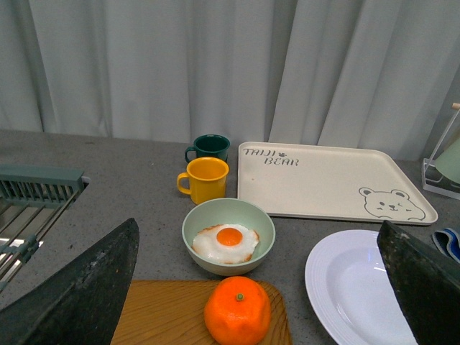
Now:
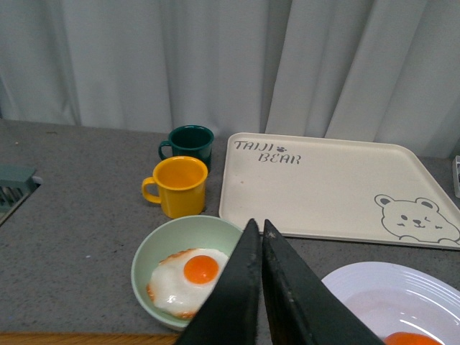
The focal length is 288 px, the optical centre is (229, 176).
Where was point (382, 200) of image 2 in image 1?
[364, 191]
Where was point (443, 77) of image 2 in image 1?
[408, 95]
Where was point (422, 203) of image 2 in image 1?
[396, 193]
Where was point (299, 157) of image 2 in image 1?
[297, 160]
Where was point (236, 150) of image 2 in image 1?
[245, 155]
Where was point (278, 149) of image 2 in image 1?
[280, 154]
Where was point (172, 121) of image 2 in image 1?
[191, 132]
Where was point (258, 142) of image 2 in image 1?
[263, 149]
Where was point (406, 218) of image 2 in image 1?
[383, 204]
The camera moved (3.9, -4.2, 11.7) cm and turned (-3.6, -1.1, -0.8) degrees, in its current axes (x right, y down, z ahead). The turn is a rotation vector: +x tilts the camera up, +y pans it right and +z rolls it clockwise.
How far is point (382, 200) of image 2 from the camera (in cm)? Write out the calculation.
In image 1: (364, 191)
Lens distortion: small
With the camera's turn undone = (364, 191) rotated by (3.6, 1.1, 0.8) degrees = (370, 175)
Shift in y = 175 − 200 = -25 px
Pixels from centre = 175 − 176 = -1 px
Depth = (focal length × move down − pixels from centre × move ahead) ÷ shift = (288 × (-4.2) − (-1) × 11.7) ÷ (-25) = (-1209.6 − (-11.7)) ÷ (-25) = -1197.9 ÷ (-25) = 47.9 cm
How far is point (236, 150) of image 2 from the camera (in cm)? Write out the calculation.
In image 1: (245, 155)
Lens distortion: small
With the camera's turn undone = (245, 155) rotated by (3.6, 1.1, 0.8) degrees = (251, 137)
Shift in x = 251 − 236 = 15 px
Pixels from centre = 251 − 229 = 22 px
Depth = (focal length × move right − pixels from centre × move ahead) ÷ shift = (288 × 3.9 − 22 × 11.7) ÷ 15 = (1123.2 − 257.4) ÷ 15 = 865.8 ÷ 15 = 57.7 cm
